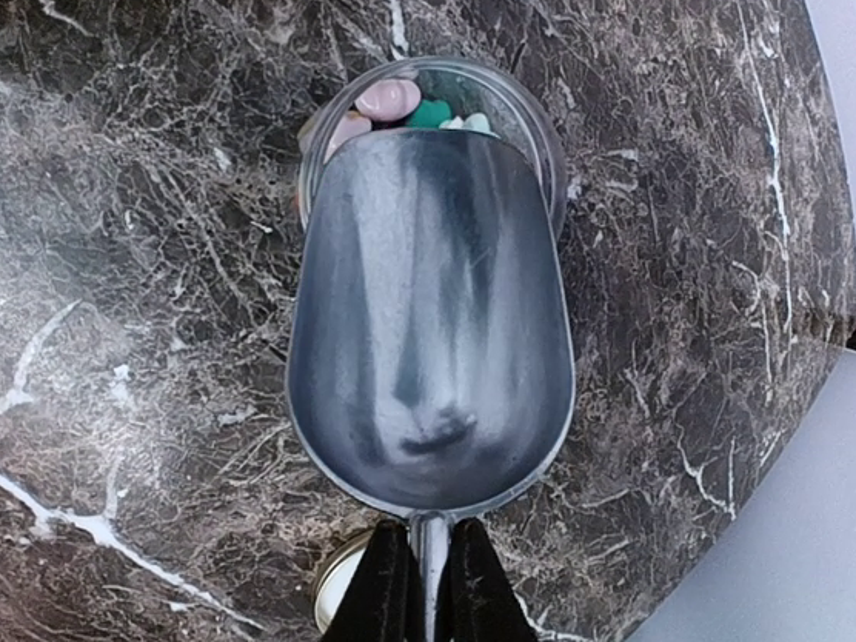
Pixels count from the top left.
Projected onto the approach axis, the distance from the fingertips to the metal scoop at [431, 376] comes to 2 cm.
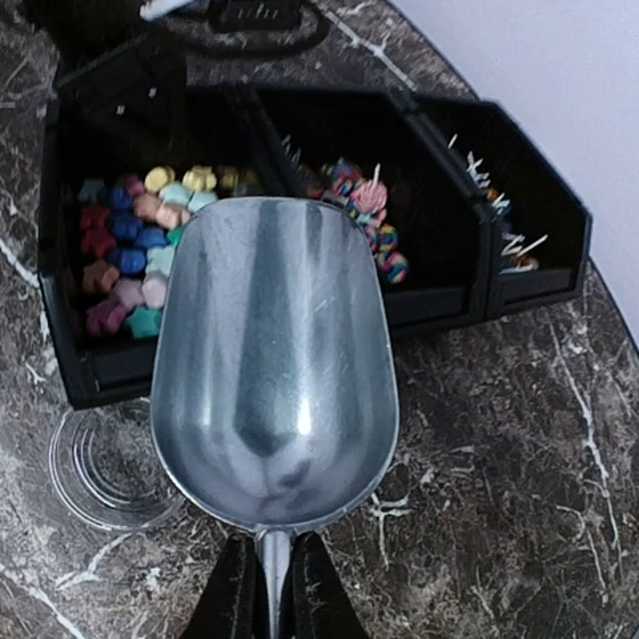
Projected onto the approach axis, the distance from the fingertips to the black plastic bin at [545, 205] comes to 26 cm.
